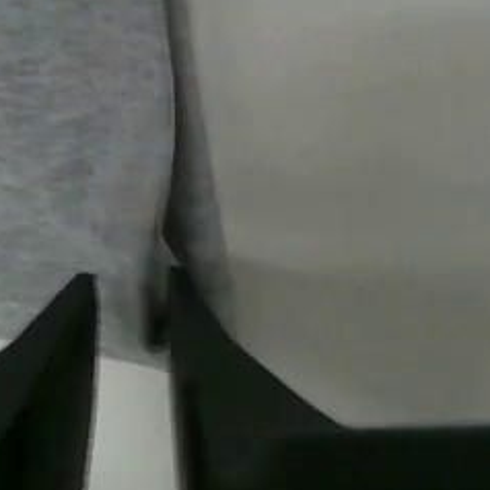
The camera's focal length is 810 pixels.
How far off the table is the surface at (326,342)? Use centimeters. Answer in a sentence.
It's 0.0 cm up.
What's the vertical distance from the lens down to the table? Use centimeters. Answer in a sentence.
The camera is at 12.8 cm.
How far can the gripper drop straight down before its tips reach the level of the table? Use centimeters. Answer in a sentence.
The tips are 2.0 cm up.
